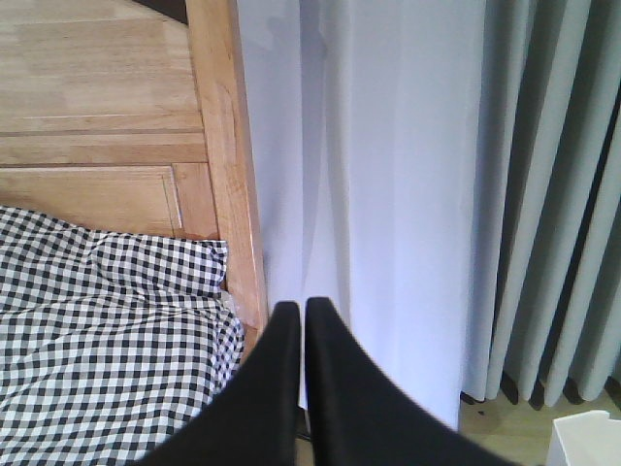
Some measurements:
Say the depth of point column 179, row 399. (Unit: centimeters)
around 64.3 centimeters
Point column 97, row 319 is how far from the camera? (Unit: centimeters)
around 73.4 centimeters
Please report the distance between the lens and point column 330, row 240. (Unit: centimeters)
around 94.0 centimeters
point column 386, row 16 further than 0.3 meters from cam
yes
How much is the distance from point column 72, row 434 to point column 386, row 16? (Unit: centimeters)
around 74.4 centimeters
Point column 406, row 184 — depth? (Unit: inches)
around 35.1 inches
